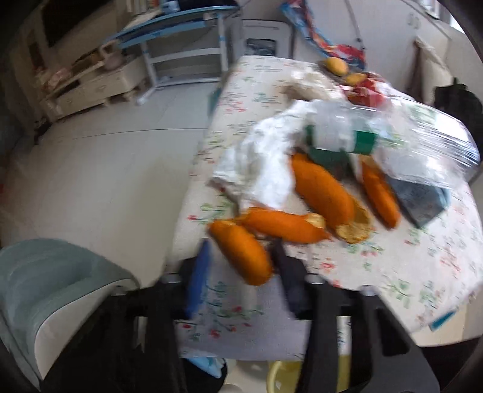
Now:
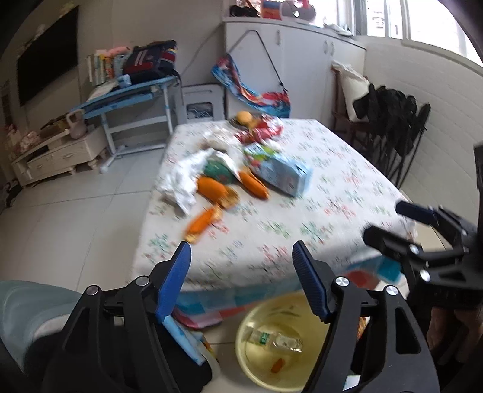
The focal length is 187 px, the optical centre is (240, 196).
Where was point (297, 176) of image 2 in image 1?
[441, 208]
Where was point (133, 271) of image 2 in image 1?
hidden
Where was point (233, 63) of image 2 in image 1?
[306, 3]
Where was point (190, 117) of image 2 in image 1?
[248, 52]
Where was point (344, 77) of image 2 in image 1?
[426, 57]
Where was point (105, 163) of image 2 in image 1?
[144, 94]
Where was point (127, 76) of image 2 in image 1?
[174, 2]
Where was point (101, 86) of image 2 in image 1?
[142, 14]
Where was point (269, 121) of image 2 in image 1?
[376, 82]
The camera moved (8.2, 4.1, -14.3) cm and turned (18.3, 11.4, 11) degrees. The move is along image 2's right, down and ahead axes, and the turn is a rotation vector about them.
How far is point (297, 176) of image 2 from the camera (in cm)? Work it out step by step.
Same point in image 1: (441, 208)
Lens distortion: too large to triangulate
Depth ≈ 26.7 cm
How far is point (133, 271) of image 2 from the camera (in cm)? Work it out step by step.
Same point in image 1: hidden, so can't triangulate
Depth ≈ 19.0 cm
